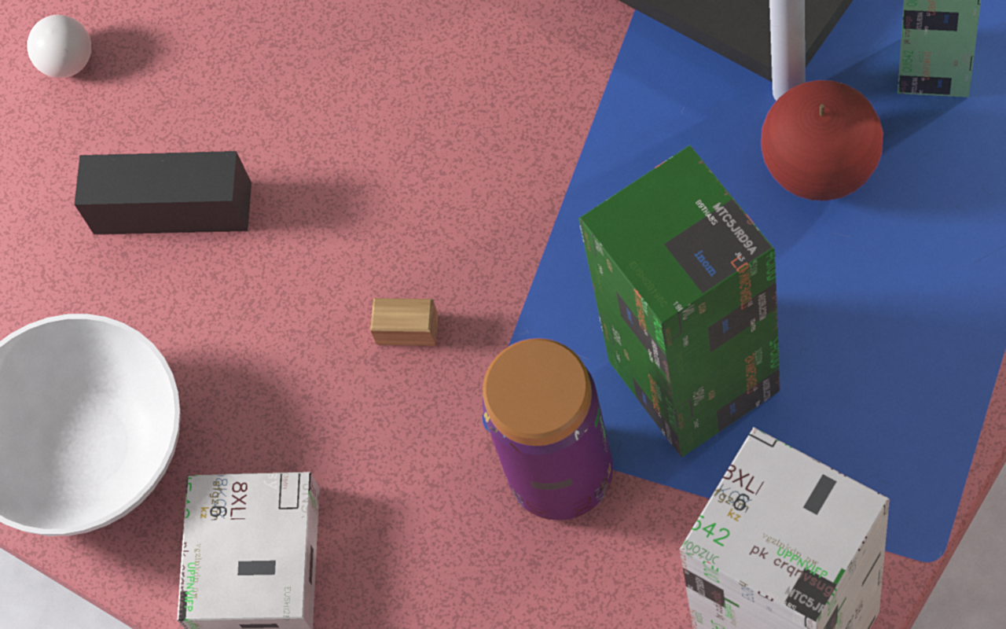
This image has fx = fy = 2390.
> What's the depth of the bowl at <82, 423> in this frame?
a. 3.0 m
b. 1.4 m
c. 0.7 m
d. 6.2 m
b. 1.4 m
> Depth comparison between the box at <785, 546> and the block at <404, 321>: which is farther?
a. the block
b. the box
a. the block
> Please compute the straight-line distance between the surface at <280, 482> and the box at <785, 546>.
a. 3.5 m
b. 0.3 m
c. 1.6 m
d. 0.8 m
b. 0.3 m
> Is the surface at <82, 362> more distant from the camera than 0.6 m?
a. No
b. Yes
b. Yes
